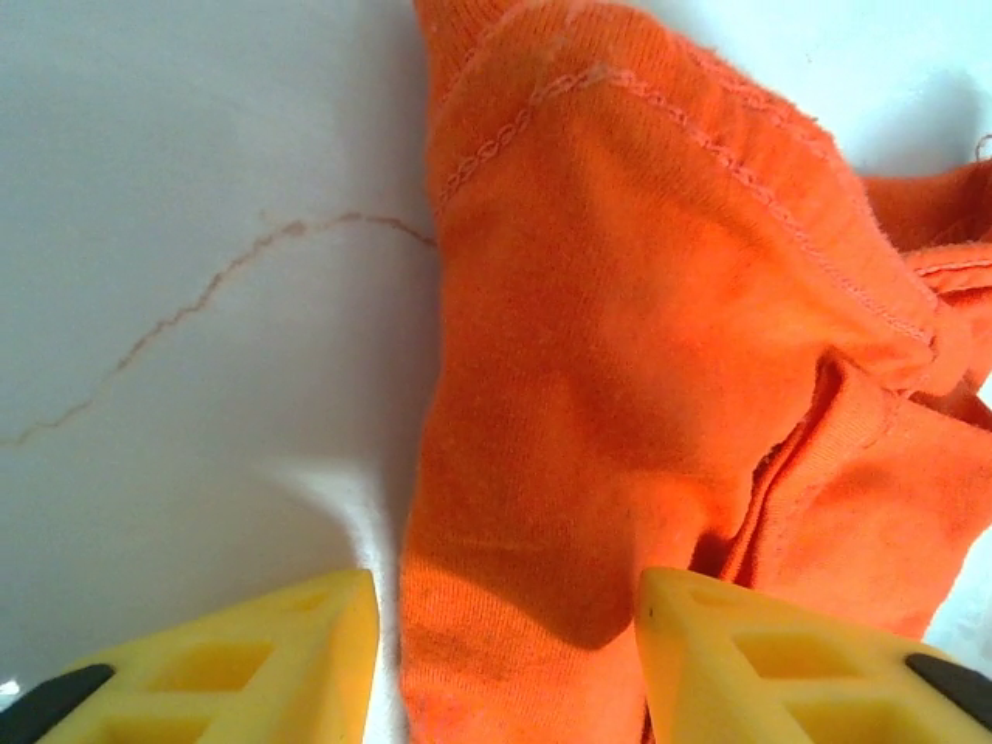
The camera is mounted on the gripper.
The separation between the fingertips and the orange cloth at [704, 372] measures 4.5 centimeters.
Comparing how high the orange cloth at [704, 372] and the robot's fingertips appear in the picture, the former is higher.
